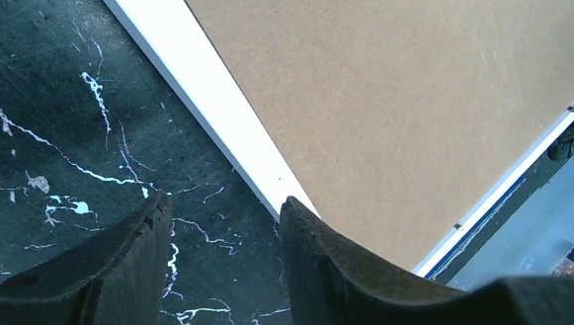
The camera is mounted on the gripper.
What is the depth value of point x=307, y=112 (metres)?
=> 0.201 meters.
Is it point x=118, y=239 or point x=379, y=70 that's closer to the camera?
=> Point x=118, y=239.
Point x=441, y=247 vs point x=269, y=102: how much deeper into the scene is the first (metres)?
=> 0.195 meters.
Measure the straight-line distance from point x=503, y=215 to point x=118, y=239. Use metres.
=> 0.507 meters.
